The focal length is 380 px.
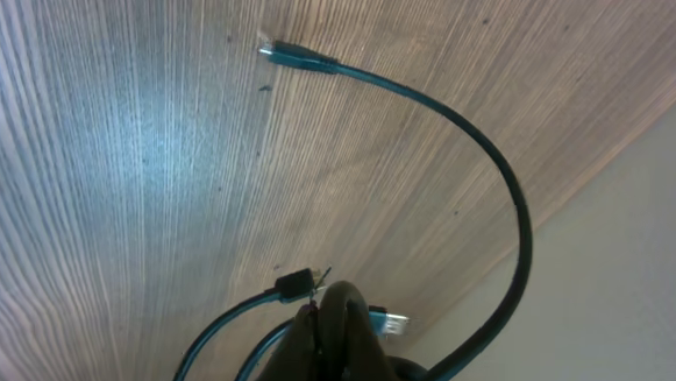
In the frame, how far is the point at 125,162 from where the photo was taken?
253 millimetres

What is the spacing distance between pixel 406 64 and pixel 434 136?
80 millimetres

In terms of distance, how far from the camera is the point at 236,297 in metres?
0.43

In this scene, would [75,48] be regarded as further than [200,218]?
No

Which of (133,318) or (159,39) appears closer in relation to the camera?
(159,39)

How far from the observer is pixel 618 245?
0.41 meters

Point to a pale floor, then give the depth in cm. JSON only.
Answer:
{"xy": [646, 249], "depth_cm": 38.8}

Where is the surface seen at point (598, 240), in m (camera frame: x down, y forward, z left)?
(0.057, 0.431, -0.298)

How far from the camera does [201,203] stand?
0.30m

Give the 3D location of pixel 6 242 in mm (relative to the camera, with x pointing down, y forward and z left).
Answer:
(40, 279, 251)

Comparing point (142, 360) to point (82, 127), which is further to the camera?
point (142, 360)

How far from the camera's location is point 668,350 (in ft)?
1.22

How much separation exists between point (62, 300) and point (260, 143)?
259mm

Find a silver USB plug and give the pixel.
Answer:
(390, 323)

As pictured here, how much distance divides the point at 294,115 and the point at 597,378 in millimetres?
453

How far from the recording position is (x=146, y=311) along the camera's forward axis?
15.95 inches

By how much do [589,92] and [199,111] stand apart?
1.040ft

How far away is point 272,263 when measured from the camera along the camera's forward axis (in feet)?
1.30

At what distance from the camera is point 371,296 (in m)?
0.53
